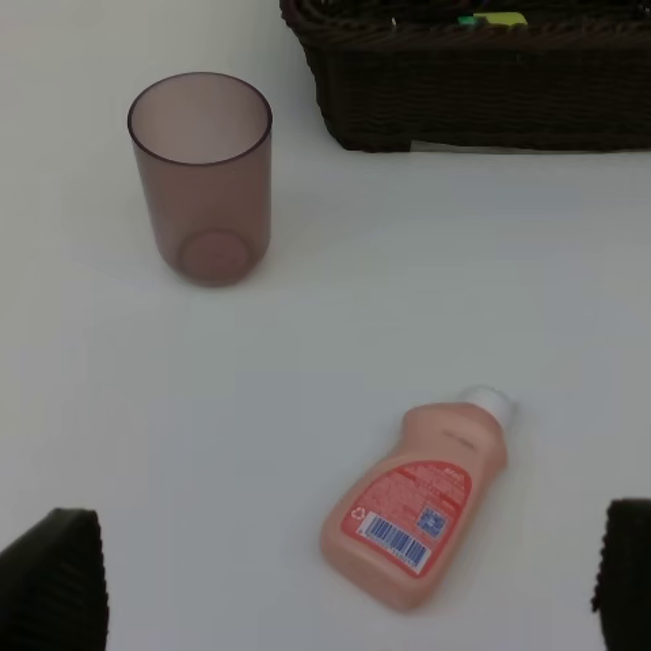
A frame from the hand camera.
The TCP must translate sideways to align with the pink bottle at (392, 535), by 25 mm to the right.
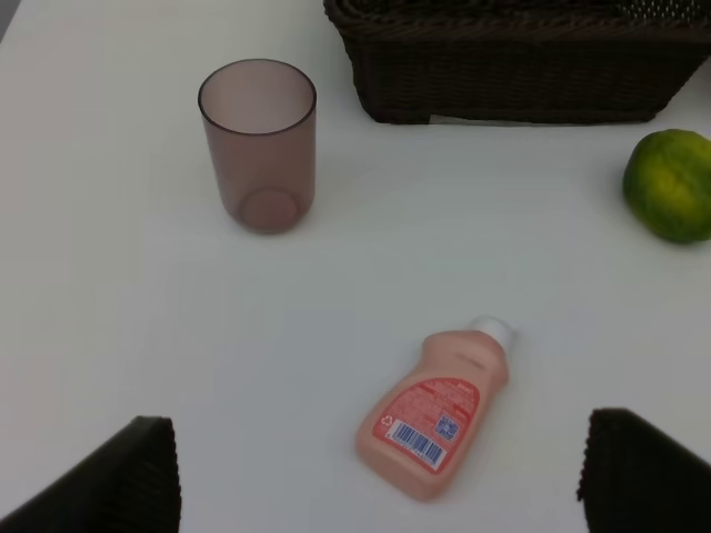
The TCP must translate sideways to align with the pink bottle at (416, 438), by 27 mm to the right.
